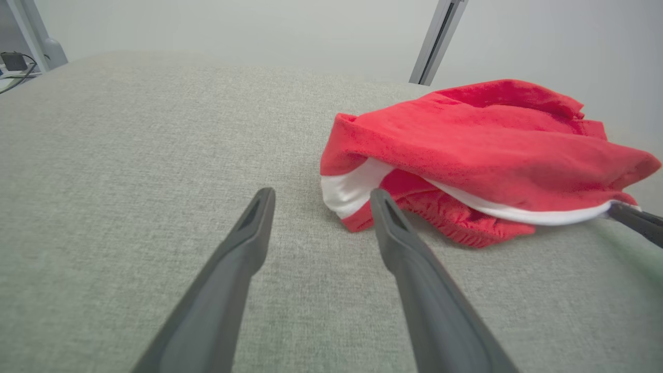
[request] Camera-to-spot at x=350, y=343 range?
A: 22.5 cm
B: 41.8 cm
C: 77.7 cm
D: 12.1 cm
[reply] D
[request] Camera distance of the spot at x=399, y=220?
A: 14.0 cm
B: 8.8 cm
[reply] B
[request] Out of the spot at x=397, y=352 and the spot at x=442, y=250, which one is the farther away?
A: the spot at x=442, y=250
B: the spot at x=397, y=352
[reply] A
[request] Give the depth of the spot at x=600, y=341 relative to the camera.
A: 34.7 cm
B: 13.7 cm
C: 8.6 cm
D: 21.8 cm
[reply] B
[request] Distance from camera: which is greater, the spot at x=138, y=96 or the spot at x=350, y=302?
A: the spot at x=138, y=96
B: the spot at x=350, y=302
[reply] A
